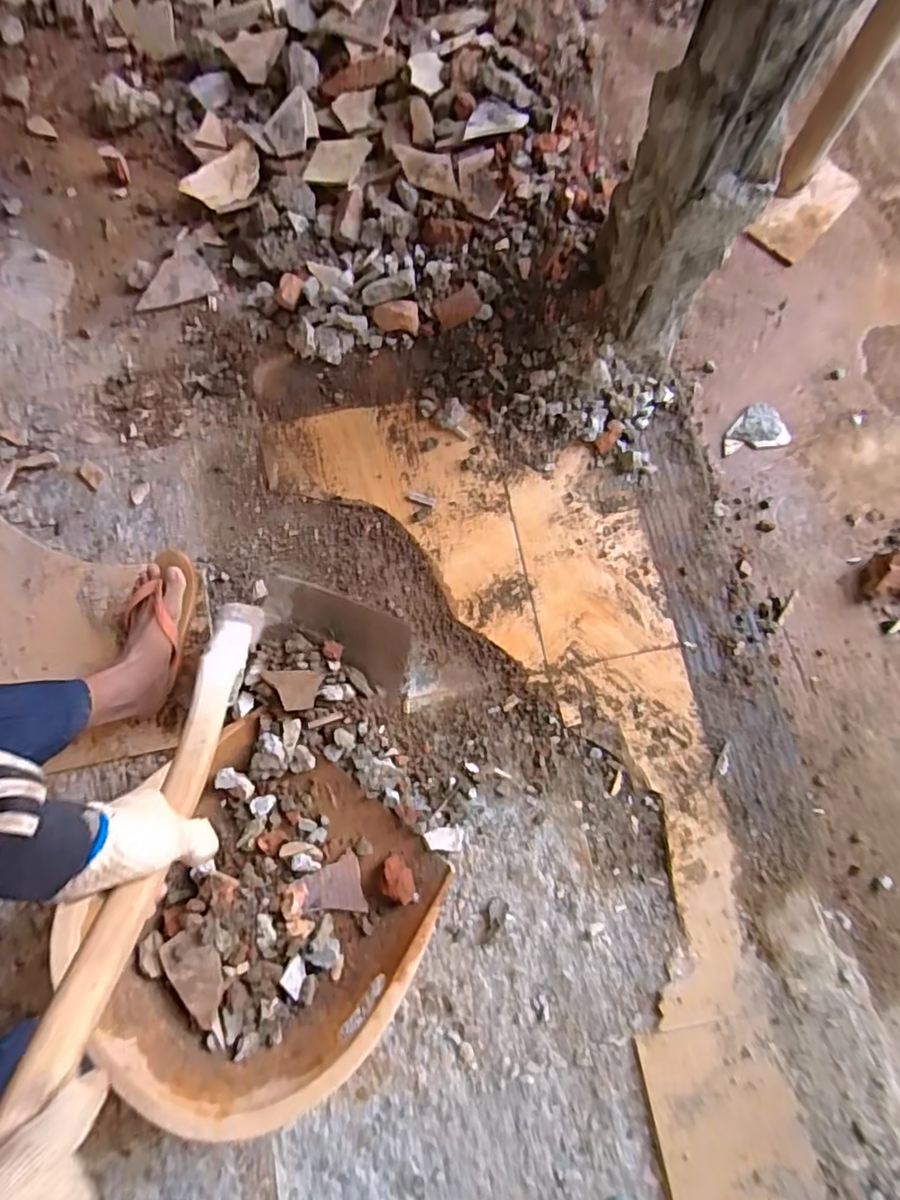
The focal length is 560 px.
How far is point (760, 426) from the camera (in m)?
0.972
